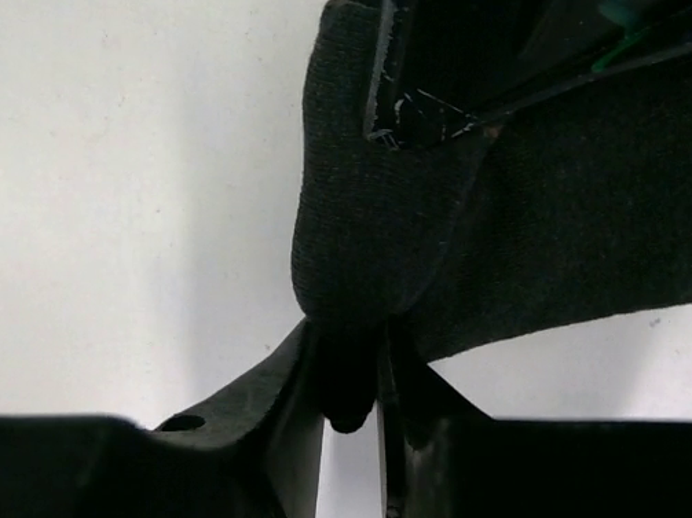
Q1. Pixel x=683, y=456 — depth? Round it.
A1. 3 centimeters from the camera.

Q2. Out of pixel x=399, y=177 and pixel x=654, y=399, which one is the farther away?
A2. Pixel x=654, y=399, it's more distant.

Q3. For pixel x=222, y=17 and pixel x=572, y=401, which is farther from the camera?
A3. Pixel x=572, y=401 sits farther back.

